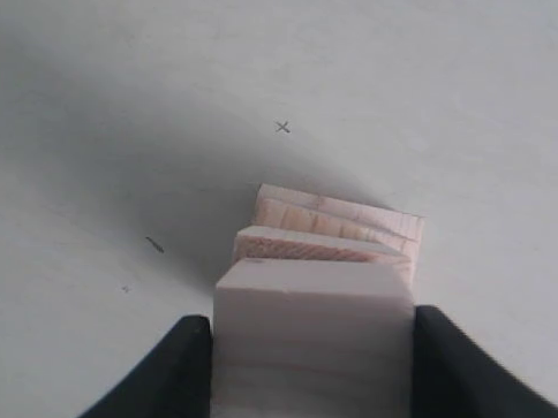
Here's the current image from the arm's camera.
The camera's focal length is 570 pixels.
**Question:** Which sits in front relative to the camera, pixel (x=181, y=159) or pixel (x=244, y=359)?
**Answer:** Pixel (x=244, y=359)

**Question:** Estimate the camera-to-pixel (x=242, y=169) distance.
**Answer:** 0.348 metres

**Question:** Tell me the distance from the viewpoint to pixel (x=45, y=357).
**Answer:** 0.360 metres

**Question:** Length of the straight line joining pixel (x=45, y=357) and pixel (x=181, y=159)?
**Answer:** 0.148 metres

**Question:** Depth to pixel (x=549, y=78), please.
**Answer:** 0.332 metres

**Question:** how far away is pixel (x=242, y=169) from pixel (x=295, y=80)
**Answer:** 0.064 metres

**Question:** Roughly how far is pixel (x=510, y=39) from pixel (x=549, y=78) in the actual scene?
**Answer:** 0.033 metres

